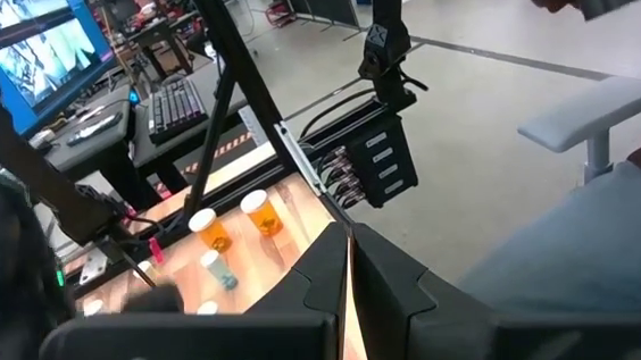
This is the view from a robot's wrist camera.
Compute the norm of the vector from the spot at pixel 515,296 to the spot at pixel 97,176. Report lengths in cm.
91.1
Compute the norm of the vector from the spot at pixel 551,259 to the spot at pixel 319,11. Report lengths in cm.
454.8
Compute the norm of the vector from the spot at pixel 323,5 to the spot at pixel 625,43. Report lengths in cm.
316.3
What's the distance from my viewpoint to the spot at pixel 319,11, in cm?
452.2
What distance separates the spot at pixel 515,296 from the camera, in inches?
22.1
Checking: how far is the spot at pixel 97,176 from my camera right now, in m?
0.874
